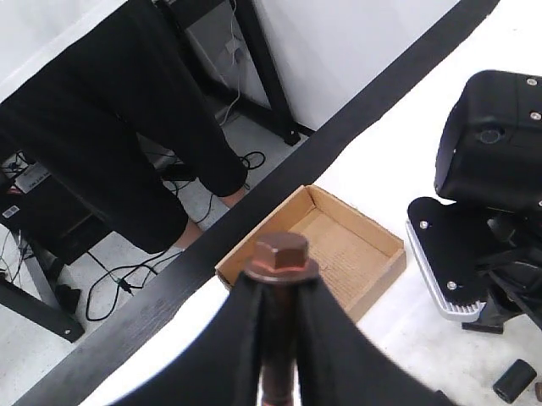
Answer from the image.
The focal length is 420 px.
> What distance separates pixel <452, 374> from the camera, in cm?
37.8 centimeters
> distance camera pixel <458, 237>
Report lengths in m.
0.279 meters
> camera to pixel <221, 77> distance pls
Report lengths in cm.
197.6 centimeters
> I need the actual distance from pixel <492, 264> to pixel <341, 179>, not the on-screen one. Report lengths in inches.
11.7 inches
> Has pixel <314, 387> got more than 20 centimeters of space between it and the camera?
No
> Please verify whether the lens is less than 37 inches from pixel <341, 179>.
Yes
